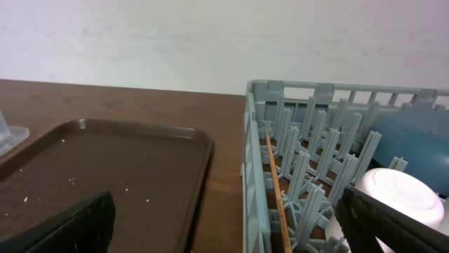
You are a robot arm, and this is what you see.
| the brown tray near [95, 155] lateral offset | left: 0.214 metres |
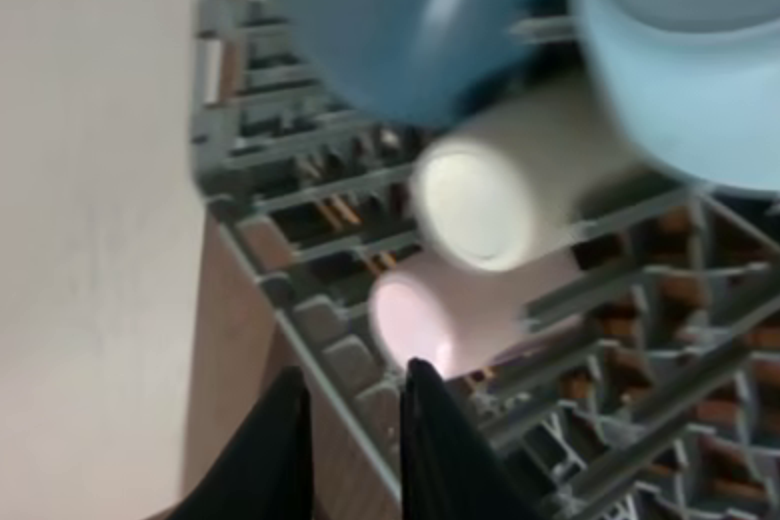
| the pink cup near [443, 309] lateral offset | right: 0.044 metres |
